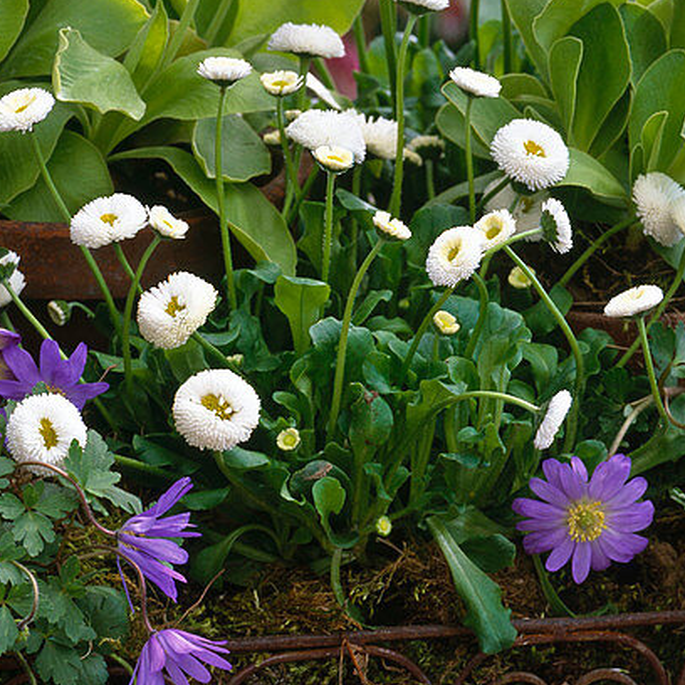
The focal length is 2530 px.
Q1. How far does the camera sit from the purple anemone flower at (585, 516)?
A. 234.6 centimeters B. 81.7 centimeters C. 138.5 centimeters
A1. B.

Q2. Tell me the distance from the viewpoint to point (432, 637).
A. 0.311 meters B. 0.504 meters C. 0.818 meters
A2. C.

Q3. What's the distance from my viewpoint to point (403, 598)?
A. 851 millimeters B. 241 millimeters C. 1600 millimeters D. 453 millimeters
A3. A.

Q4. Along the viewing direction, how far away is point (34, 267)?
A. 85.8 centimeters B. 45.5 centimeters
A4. A.

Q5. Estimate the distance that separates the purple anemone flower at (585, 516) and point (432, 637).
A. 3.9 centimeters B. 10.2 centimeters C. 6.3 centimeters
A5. C.

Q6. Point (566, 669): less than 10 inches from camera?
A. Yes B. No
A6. B.

